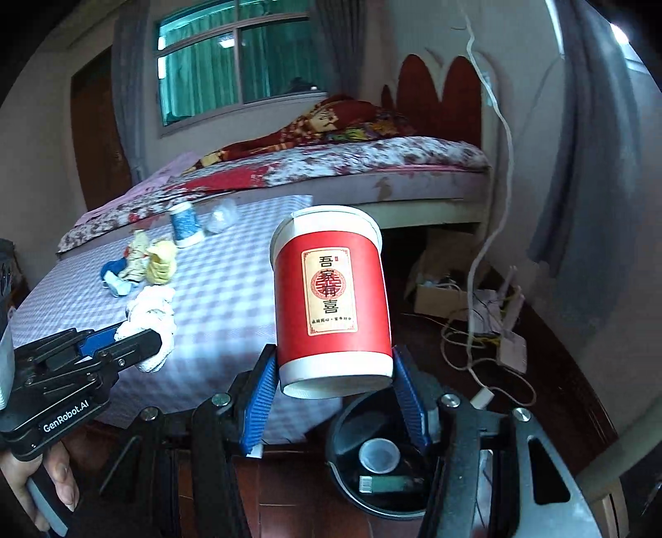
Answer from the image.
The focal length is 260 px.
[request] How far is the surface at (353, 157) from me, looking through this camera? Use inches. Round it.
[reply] 28 inches
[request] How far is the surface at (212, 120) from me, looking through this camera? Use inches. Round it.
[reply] 66 inches
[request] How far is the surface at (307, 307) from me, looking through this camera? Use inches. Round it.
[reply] 4 inches
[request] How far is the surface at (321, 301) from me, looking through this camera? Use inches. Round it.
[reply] 4 inches
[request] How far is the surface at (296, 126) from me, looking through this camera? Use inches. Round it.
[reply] 61 inches
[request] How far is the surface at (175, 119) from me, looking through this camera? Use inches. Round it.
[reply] 64 inches
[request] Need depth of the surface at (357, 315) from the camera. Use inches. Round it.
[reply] 4 inches
